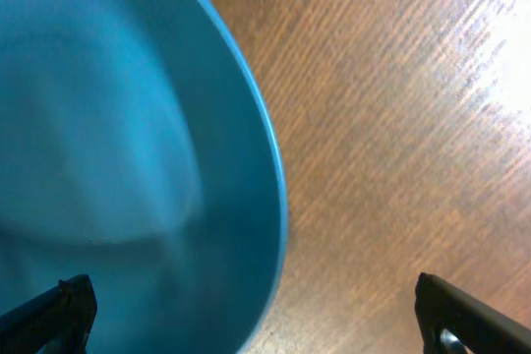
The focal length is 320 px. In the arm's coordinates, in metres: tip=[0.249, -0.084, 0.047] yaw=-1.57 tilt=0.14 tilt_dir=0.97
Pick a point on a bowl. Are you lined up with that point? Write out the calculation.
Bowl: at (109, 173)
Where the gripper would land: (262, 211)
Gap right in the image ≈ -0.071 m
Gap up in the image ≈ 0.015 m
Image right, in the arm's axes = (cos(yaw), sin(yaw)) = (cos(-1.57), sin(-1.57)) = (0.001, -1.000)
Image up, in the arm's axes = (-sin(yaw), cos(yaw)) = (1.000, 0.001)
Move = gap right × image right + gap up × image up = -0.071 × (0.001, -1.000) + 0.015 × (1.000, 0.001) = (0.015, 0.071) m
New position = tip + move = (0.249, -0.084) + (0.015, 0.071) = (0.264, -0.013) m
Distance to move = √(0.015² + 0.071²) = 0.073 m
Lined up (within 0.02 m)? 0.073 ≥ 0.02, so no
